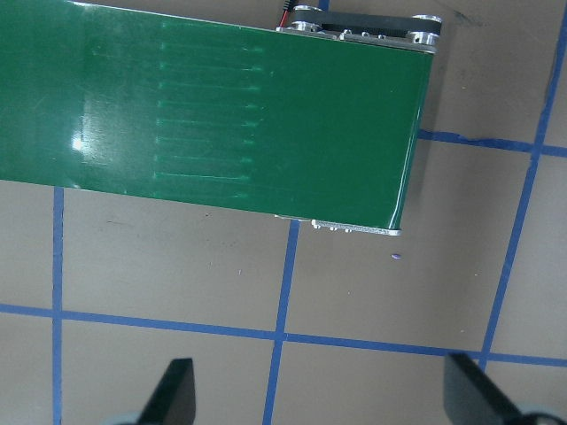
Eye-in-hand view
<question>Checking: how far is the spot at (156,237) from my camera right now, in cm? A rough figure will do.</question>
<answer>43 cm</answer>
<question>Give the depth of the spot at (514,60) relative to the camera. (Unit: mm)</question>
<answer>405 mm</answer>
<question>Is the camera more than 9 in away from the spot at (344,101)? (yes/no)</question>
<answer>yes</answer>
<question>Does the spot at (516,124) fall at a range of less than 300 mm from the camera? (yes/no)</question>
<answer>no</answer>
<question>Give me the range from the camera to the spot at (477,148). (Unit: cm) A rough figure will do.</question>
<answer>42 cm</answer>
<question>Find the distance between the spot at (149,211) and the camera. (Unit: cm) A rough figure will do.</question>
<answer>43 cm</answer>
